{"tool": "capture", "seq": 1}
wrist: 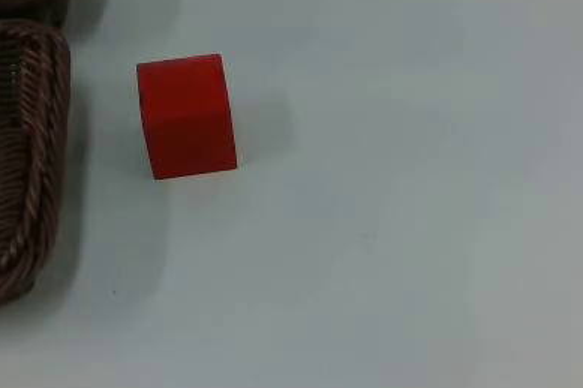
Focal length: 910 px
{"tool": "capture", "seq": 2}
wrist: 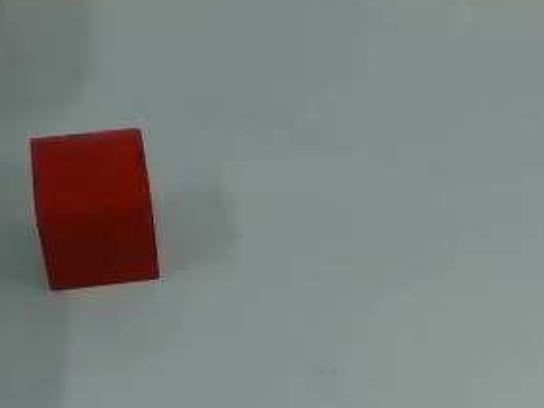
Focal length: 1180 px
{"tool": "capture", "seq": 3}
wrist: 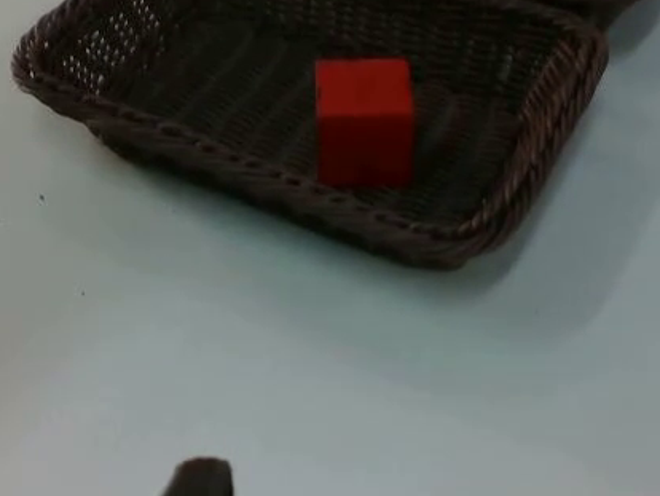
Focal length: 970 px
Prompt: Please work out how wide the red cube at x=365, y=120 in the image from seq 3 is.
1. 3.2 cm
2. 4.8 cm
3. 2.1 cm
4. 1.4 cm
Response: 2

